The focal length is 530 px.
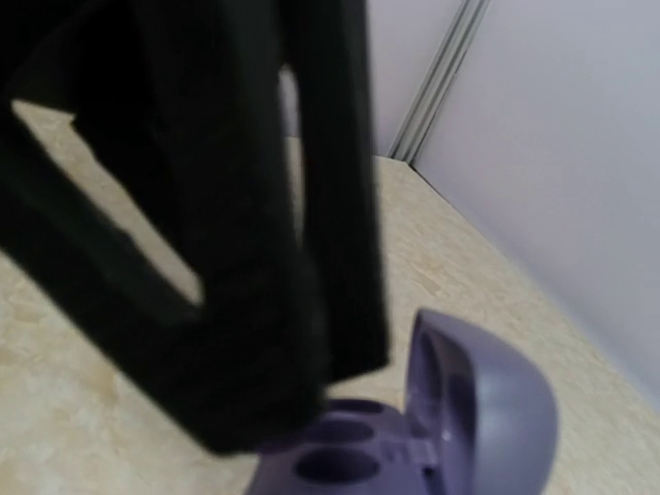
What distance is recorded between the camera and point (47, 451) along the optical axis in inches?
9.06

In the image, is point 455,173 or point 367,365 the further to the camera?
point 455,173

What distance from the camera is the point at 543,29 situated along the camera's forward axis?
2.278 ft

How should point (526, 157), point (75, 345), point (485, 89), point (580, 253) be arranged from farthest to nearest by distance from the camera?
point (485, 89) → point (526, 157) → point (580, 253) → point (75, 345)

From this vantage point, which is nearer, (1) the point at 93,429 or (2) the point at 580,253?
(1) the point at 93,429

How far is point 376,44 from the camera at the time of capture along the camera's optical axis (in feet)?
2.570

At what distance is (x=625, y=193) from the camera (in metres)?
0.583

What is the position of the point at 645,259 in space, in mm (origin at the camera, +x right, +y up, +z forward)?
(372, -14, 555)

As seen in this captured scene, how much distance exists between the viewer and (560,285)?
2.137 ft

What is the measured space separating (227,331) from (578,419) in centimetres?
46.5

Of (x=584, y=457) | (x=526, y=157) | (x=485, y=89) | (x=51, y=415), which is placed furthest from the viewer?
(x=485, y=89)

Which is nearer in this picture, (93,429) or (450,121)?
(93,429)

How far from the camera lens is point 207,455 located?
26.7cm

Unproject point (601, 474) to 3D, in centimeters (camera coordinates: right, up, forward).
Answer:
(22.1, -18.2, 37.3)

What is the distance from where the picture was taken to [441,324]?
9.3 centimetres

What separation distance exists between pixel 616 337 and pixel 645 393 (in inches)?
2.93

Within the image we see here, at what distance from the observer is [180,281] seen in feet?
1.257

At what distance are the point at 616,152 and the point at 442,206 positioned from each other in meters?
0.255

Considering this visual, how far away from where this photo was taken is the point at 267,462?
0.263 ft

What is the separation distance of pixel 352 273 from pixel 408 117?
0.847 m

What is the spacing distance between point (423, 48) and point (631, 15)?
0.335m

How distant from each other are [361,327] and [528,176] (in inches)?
27.37

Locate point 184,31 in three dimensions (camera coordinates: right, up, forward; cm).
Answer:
(-1.3, 2.0, 4.6)
